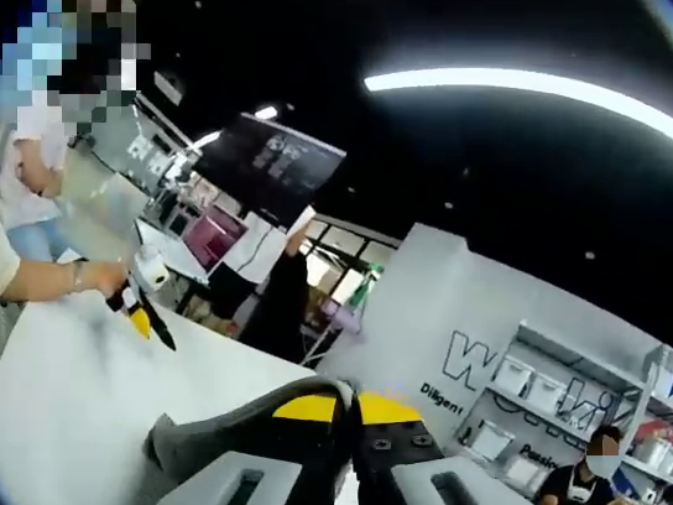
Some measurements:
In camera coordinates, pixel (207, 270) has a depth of 827 mm.
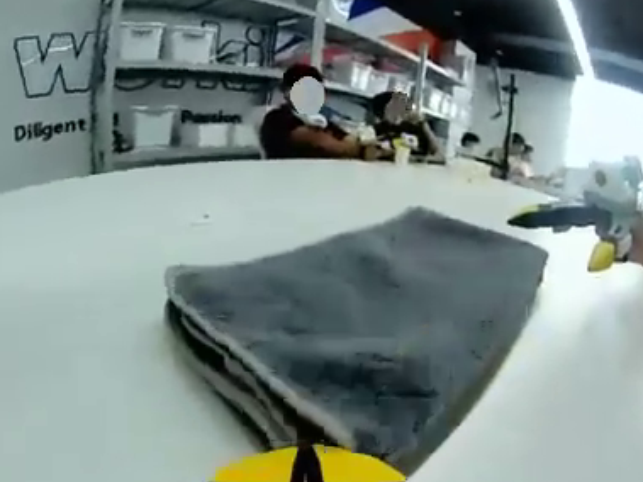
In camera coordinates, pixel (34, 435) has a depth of 109 mm.
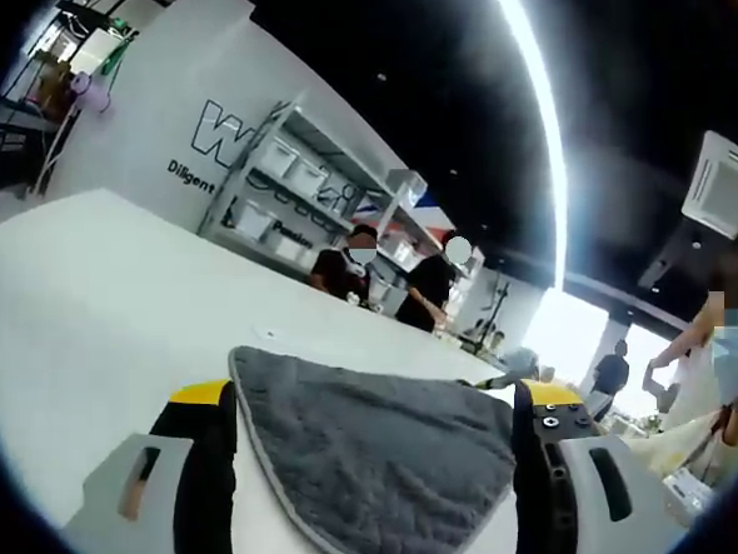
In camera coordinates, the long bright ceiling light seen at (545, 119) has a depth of 1434 mm.
